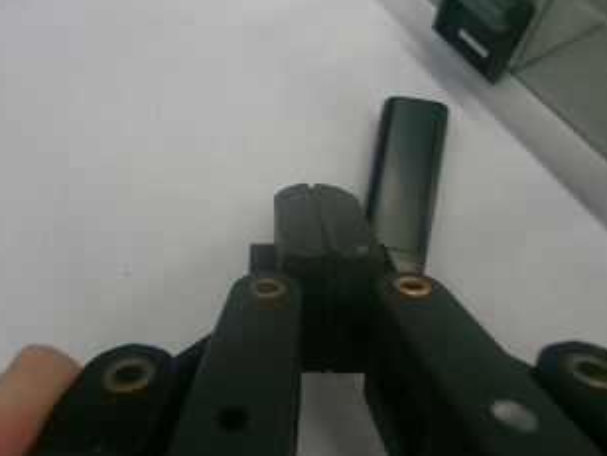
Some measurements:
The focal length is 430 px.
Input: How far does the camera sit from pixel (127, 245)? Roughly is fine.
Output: 11 cm
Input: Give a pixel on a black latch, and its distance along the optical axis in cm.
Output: (481, 24), 12 cm
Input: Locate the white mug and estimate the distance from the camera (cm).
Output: can't see any white mug
